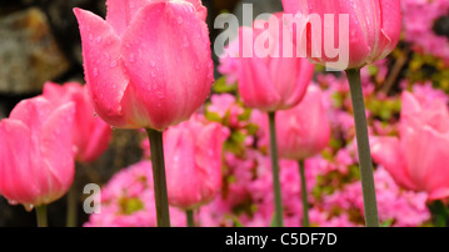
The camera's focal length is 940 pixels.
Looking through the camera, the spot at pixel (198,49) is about 43.9 centimetres away.
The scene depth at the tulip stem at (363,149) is 43.0 centimetres.
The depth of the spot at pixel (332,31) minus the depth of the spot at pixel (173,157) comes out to -15.6 centimetres.
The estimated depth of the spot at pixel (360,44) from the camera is 43.5 centimetres.
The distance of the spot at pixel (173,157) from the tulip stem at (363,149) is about 19.7 centimetres.
